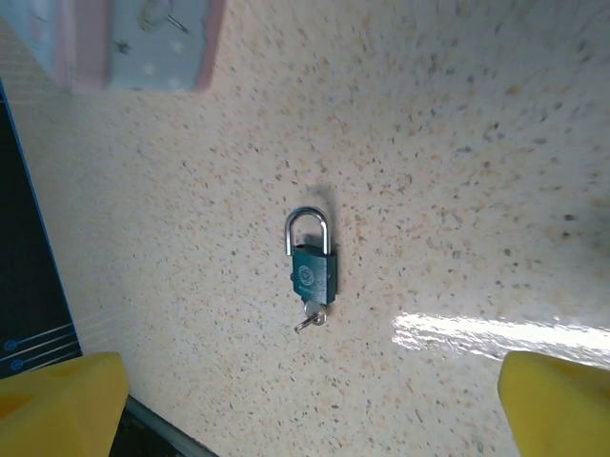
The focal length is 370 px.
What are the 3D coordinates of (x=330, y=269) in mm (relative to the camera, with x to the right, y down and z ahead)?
(11, 18, 174)

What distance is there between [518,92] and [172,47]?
0.533 ft

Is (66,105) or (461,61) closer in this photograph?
(461,61)

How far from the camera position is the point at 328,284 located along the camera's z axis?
17.5cm

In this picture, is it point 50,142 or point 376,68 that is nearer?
point 376,68

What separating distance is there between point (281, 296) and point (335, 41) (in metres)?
0.136

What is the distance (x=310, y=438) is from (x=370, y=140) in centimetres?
18.5

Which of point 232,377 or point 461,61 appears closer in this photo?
point 461,61

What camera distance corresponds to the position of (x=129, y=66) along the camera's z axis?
0.180 metres

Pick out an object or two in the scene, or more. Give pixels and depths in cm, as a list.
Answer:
- key (314, 317): 19.5 cm
- padlock (312, 273): 17.9 cm

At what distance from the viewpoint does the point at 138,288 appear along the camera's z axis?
383mm

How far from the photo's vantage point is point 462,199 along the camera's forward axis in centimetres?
13.2

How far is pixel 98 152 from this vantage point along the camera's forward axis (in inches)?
14.71

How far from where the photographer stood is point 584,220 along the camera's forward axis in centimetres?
10.9

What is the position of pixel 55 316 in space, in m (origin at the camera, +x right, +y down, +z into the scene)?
(-0.477, 0.161, 0.703)

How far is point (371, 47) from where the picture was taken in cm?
14.3

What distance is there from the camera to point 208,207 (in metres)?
0.251

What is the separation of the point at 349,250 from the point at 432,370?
62 mm
